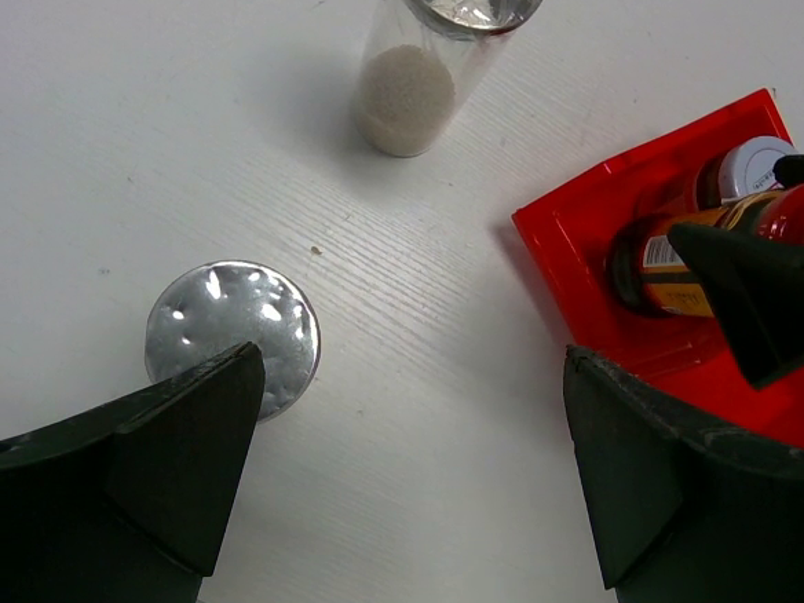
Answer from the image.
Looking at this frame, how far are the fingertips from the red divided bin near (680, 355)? Distance is 225 mm.
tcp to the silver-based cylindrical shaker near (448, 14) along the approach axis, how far Something like 140 mm.
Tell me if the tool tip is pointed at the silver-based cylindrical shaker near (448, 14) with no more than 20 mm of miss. No.
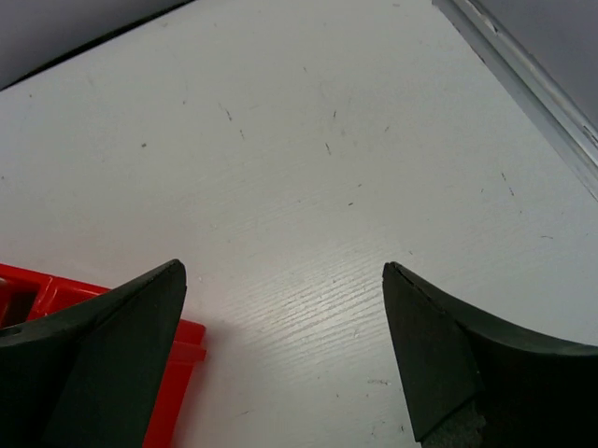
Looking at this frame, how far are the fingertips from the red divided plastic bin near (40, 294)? Distance is 264 mm.
